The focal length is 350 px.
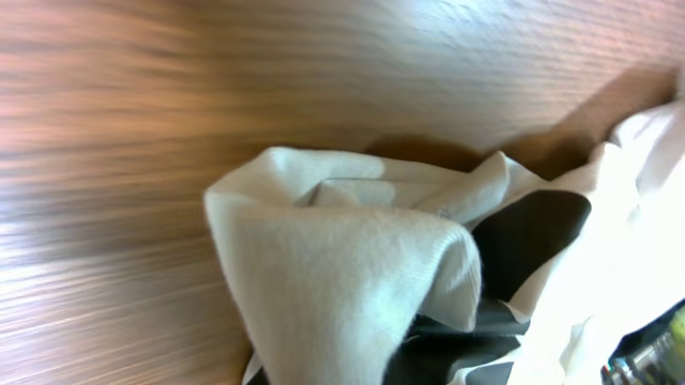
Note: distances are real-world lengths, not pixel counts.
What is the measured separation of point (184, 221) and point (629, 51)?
0.491 ft

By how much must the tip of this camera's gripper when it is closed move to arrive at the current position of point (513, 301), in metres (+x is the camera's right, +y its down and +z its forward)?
(0.048, -0.004, 0.001)

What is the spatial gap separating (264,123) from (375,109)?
0.026m

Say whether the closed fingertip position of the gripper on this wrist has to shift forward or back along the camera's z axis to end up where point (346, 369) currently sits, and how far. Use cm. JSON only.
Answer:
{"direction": "back", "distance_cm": 4.1}

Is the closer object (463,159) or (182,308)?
(182,308)

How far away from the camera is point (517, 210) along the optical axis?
10.0 centimetres

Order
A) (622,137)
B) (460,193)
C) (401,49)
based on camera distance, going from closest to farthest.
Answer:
(401,49), (460,193), (622,137)

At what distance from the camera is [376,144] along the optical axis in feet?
0.284

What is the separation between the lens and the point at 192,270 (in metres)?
0.081

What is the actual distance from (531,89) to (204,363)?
0.128 metres

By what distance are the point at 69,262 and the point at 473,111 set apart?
101 millimetres

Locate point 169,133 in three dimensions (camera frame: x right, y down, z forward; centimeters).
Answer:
(-3.1, -1.1, 6.2)

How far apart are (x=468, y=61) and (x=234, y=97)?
0.189ft

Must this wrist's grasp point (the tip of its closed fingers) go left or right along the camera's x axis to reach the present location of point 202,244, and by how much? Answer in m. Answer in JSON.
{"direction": "left", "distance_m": 0.031}

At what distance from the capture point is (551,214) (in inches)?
3.86

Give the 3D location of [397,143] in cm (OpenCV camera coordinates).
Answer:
(1.4, -1.3, 9.0)

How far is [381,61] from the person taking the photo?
7.4 cm

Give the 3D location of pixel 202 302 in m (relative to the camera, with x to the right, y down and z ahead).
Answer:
(-0.036, 0.028, 0.089)

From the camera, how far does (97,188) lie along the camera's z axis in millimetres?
61

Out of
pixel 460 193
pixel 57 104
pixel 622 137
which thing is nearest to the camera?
pixel 57 104

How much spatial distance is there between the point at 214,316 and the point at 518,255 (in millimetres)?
86

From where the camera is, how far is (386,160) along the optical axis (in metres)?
0.088

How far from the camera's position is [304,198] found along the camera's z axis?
75 millimetres

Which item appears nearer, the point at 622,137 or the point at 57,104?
the point at 57,104

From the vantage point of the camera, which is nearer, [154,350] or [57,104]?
[57,104]

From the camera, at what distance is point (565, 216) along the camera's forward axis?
0.097 meters

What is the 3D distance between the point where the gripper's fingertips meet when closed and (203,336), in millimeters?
38
